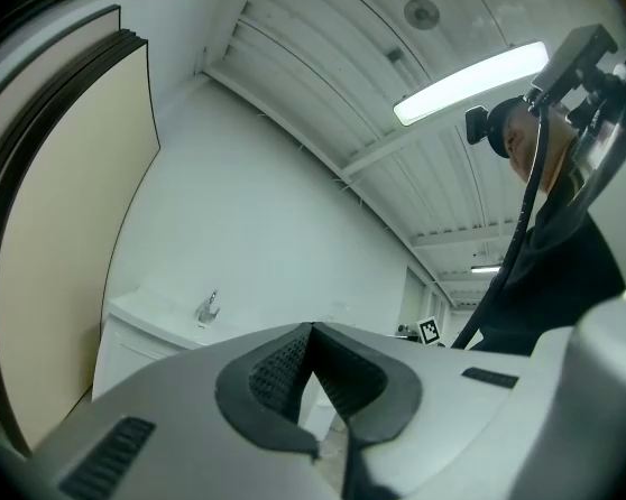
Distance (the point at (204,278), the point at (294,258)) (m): 0.83
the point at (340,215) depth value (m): 2.11
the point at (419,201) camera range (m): 2.13
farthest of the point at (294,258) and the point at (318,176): point at (318,176)
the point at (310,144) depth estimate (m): 1.69
